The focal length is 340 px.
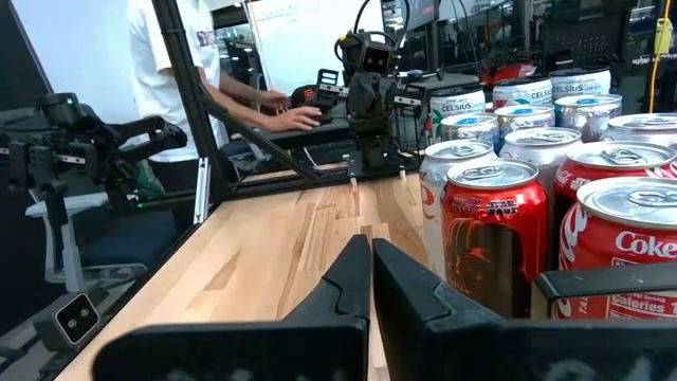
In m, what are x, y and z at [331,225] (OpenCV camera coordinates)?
(-0.023, 0.060, 0.575)

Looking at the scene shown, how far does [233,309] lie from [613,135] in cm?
41.1

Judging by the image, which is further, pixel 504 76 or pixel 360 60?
pixel 504 76

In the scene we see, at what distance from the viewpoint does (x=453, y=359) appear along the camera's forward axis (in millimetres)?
46

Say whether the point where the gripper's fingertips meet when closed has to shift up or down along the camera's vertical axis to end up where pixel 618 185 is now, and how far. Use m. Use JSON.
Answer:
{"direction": "up", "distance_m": 0.021}

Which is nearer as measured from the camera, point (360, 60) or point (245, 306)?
point (245, 306)

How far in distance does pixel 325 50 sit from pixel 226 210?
2.78 m

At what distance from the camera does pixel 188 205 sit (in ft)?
2.61

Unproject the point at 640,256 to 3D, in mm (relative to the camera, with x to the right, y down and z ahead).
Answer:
(117, 27, 135)

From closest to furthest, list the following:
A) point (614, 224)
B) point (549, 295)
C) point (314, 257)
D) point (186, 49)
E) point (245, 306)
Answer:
1. point (549, 295)
2. point (614, 224)
3. point (245, 306)
4. point (314, 257)
5. point (186, 49)

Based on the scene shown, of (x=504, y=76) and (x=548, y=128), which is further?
(x=504, y=76)

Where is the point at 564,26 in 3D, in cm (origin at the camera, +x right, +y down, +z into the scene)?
(132.6, -98.7, 205.1)

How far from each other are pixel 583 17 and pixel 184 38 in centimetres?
232.6

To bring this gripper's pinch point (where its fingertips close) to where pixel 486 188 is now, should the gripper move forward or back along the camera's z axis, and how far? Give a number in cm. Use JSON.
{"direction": "forward", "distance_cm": 8.6}

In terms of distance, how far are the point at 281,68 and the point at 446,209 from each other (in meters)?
3.34

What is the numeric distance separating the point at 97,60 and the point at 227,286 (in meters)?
2.88

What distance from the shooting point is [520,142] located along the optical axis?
267 millimetres

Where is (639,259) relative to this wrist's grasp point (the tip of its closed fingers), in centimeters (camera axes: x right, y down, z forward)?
(10.7, 0.9, 2.6)

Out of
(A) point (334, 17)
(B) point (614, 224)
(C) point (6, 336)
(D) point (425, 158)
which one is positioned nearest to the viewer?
(B) point (614, 224)

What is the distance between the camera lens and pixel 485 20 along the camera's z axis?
3381mm

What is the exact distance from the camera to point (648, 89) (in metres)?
2.33

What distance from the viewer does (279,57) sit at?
10.651ft

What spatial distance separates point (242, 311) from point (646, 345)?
1.346ft

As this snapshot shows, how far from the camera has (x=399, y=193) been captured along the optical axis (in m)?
0.66

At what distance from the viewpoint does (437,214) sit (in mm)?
277

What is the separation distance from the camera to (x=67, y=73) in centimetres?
225.7

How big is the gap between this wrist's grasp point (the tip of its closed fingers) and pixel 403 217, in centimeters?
45.9
